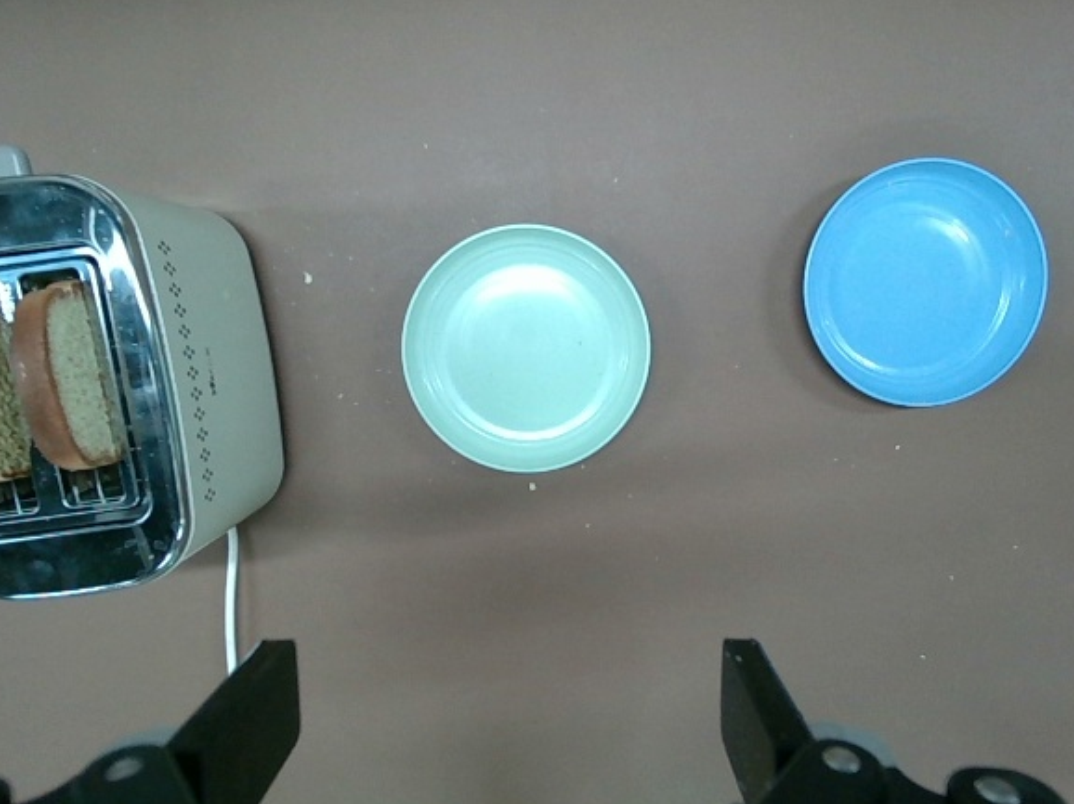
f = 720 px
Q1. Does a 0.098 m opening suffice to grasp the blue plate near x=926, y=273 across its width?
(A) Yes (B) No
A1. B

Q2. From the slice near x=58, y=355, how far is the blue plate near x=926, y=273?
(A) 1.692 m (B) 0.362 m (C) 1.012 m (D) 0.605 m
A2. D

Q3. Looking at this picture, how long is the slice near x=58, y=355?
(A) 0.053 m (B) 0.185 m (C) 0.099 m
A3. C

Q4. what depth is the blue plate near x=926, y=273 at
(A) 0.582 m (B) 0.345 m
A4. A

